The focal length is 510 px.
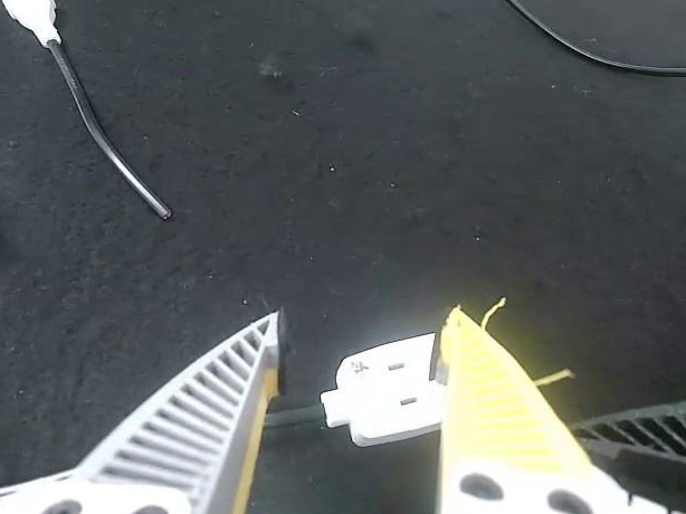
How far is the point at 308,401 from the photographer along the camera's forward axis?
0.596ft

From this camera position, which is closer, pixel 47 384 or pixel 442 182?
pixel 47 384

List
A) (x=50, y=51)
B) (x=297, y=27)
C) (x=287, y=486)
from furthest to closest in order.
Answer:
(x=297, y=27), (x=50, y=51), (x=287, y=486)

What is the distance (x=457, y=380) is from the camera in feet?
0.36

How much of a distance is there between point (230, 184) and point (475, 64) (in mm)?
164

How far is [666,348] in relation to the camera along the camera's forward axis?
0.683 feet

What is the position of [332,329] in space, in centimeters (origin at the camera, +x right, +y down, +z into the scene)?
(-0.4, 2.8, 19.8)

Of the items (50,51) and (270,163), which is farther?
(50,51)

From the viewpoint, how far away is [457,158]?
255 millimetres

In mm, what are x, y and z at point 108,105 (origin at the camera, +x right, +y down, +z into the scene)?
(-117, -75, 252)

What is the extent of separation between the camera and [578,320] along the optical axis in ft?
0.69

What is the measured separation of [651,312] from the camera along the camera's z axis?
0.22 m

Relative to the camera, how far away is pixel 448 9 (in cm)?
32.5

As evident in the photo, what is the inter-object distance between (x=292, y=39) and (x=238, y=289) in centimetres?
16.7

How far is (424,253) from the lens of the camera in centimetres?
22.2

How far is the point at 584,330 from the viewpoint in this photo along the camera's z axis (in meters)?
0.21

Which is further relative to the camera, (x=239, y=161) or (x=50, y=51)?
(x=50, y=51)

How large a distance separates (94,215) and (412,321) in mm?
141

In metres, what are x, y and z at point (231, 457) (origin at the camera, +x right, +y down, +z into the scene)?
(-0.017, 0.032, 0.080)

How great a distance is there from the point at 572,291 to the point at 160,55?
0.24 m

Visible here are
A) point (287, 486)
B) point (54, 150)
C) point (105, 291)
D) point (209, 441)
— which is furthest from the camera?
point (54, 150)

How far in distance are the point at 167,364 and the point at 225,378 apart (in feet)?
0.32

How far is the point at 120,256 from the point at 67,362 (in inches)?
1.82
